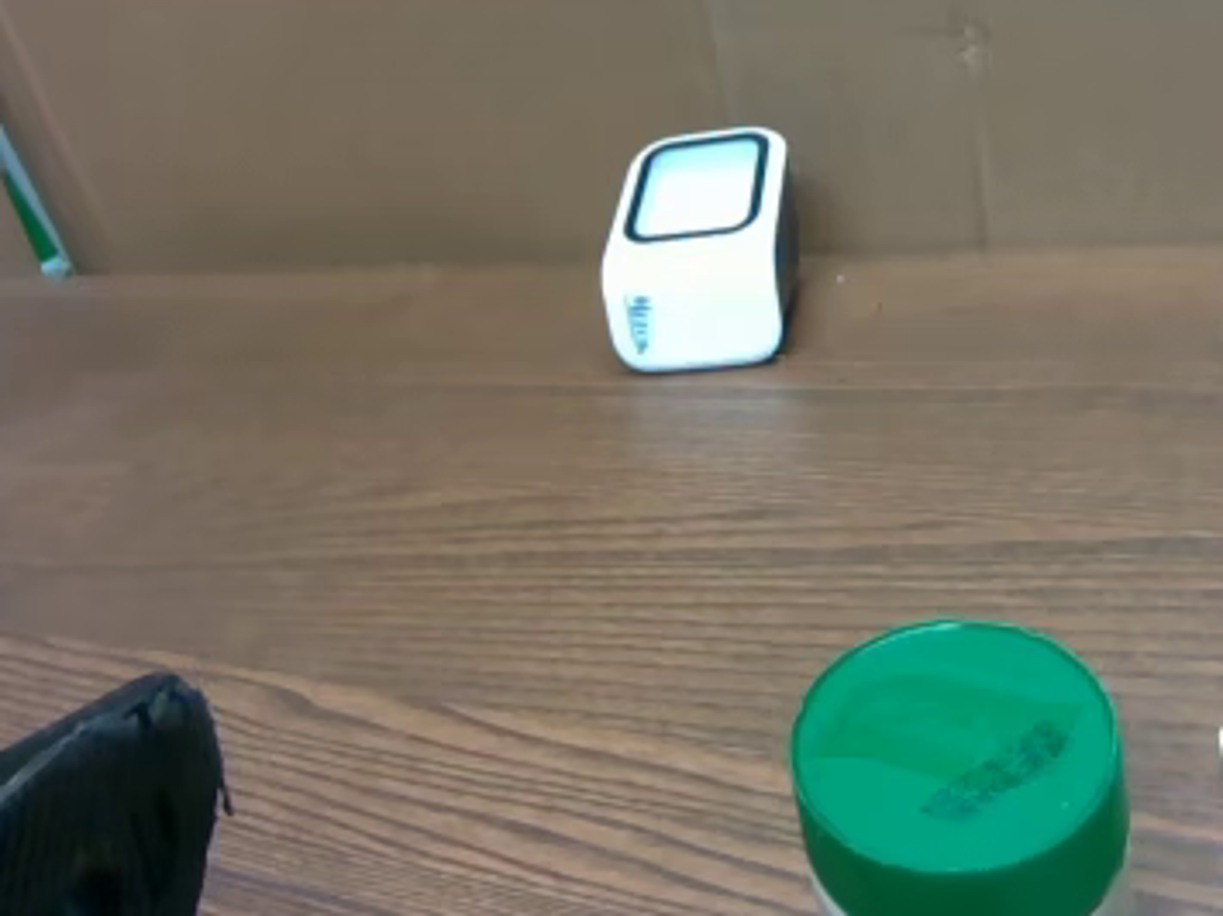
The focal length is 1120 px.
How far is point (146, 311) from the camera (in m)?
0.83
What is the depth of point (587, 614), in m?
0.41
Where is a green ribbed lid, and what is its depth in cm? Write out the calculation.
Pixel: (959, 755)
Opposite edges: (800, 806), (1121, 766)
Apparent size = √((1121 - 800)² + (806 - 766)²) = 323 px
True size ≈ 6.1 cm
Depth = focal length · true size / apparent size = 1120 · 6.1 / 323 = 21.2 cm
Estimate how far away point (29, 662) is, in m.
0.45
